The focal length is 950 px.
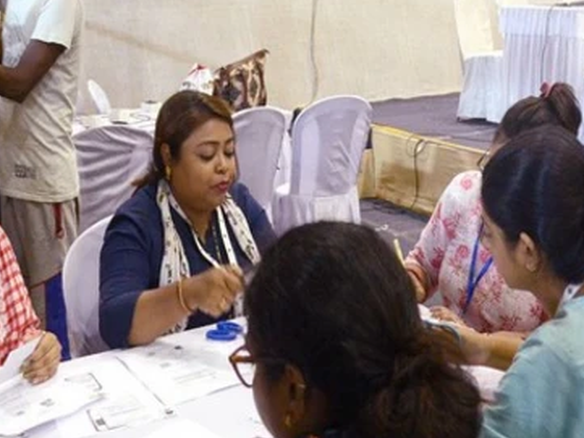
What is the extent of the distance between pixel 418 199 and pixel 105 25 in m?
2.37

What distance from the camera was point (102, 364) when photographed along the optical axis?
189 centimetres

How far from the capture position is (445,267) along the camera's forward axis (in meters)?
2.38

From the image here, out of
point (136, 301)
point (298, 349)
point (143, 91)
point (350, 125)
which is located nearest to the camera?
point (298, 349)

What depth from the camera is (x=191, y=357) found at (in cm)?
192

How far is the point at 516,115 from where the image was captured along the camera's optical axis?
8.11 ft

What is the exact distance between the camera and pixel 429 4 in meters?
7.77

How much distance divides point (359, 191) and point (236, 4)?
72.9 inches

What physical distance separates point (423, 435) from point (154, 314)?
3.59ft

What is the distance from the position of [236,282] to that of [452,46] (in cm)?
653

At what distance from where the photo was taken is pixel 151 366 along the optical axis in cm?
188

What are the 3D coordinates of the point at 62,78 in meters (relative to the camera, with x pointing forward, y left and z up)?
(2.86, 0.69, 0.42)

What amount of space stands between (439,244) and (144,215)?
76 cm

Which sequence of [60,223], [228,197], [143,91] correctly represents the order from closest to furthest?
[228,197] → [60,223] → [143,91]

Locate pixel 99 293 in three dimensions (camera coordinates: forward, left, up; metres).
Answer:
(2.11, 0.42, -0.16)

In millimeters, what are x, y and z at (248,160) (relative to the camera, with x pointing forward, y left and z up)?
(4089, 187, 251)

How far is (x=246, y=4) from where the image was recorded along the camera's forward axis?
22.4 feet

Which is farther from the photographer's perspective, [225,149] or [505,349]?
[225,149]

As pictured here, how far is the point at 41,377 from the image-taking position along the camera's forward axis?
1.79m

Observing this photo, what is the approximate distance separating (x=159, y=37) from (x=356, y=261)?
5695 millimetres

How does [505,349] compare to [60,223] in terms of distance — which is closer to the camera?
[505,349]

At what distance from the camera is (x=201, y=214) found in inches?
87.4

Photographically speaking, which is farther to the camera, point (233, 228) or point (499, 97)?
point (499, 97)
